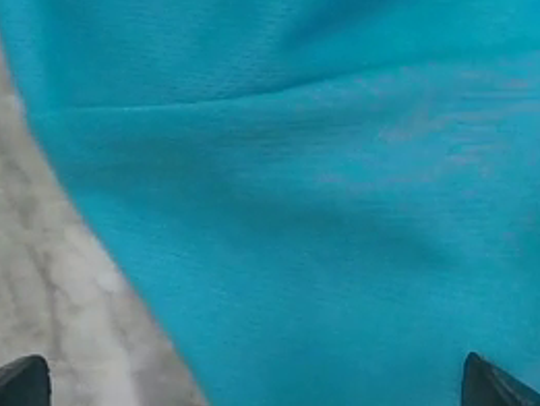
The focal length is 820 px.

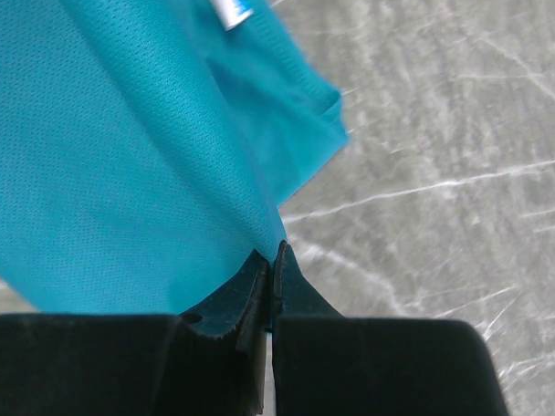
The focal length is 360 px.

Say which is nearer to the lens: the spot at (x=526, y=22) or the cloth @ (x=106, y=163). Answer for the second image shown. the cloth @ (x=106, y=163)
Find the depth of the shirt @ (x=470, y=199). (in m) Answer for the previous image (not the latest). 0.149 m
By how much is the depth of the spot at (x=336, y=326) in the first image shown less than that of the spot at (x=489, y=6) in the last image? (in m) 0.078 m
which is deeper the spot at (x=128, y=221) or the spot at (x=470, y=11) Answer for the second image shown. the spot at (x=470, y=11)
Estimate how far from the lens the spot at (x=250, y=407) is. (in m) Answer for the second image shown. 0.071 m
